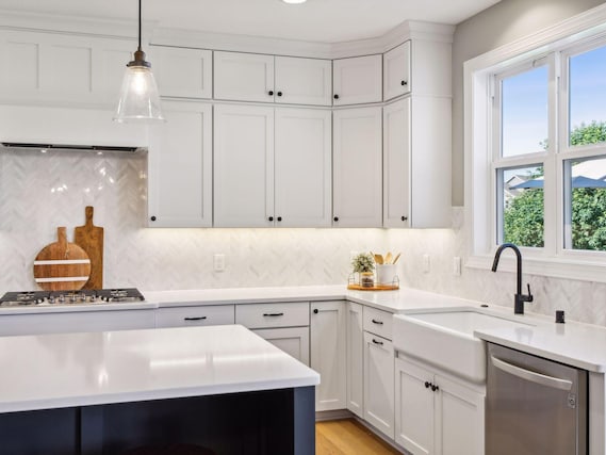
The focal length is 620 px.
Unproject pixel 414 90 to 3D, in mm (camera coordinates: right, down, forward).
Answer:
(720, -885, 4007)

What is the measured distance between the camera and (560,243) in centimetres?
323

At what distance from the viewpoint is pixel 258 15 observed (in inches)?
151

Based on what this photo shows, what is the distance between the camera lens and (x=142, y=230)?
4.34 meters

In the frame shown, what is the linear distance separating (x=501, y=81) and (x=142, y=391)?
2.93 metres

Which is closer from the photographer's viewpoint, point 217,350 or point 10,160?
point 217,350

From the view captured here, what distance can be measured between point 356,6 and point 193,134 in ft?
4.37

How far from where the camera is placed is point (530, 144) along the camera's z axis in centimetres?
350

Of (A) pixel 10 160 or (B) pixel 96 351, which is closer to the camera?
(B) pixel 96 351

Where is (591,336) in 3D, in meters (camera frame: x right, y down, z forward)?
(1.22, 0.46, 2.64)

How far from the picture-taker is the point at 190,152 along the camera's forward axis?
13.5 feet

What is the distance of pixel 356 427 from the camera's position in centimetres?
412

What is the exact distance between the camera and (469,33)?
3900 mm

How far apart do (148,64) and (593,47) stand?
216 centimetres

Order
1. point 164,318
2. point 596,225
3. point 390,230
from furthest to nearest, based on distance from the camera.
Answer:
point 390,230, point 164,318, point 596,225

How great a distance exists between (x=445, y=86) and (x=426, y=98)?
163 mm

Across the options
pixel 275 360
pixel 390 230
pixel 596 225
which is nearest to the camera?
pixel 275 360

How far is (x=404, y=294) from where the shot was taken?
13.7 feet

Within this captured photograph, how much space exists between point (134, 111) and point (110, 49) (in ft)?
6.15

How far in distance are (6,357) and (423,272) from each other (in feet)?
9.55

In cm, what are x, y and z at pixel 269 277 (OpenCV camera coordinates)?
(-25, 38, 464)

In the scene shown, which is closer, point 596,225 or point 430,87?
point 596,225

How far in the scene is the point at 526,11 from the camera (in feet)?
11.0
